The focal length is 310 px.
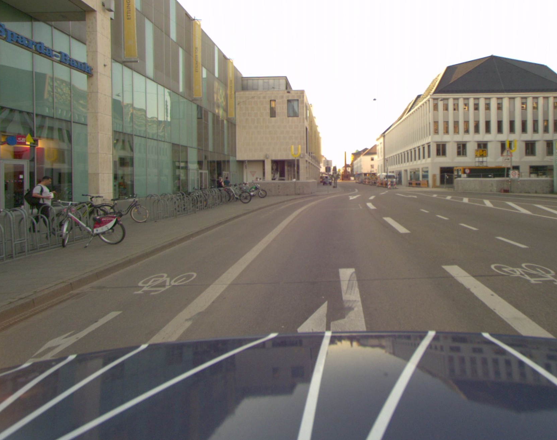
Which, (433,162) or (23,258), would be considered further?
(433,162)

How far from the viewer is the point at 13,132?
1526 centimetres

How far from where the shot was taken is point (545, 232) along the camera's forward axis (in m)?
6.87

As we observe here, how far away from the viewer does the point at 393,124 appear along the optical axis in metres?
68.8

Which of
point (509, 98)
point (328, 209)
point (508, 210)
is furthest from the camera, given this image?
point (509, 98)

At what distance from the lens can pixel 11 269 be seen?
274 inches

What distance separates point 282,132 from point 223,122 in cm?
864

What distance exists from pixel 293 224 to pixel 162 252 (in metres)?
4.59

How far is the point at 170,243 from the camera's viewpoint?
829 cm

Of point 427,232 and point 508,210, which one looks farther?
point 508,210

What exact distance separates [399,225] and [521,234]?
3.29 m

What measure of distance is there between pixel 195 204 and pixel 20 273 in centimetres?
806

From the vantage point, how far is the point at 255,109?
141 feet

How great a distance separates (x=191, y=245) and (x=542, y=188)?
26.1 meters

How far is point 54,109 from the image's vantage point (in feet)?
54.7

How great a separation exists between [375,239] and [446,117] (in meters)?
40.4

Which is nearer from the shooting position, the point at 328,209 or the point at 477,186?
the point at 328,209

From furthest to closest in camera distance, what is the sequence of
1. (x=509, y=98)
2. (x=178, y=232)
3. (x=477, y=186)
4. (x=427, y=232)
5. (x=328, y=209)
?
(x=509, y=98) > (x=477, y=186) > (x=328, y=209) > (x=178, y=232) > (x=427, y=232)

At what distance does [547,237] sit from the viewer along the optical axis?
6399 millimetres

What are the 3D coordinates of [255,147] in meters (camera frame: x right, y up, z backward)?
(-2.94, 10.35, -43.83)

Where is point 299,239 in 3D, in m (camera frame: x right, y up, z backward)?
(0.60, -0.49, -8.29)

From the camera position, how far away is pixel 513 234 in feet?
22.5

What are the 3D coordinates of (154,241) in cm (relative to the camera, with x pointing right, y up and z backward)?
(-310, -49, -875)
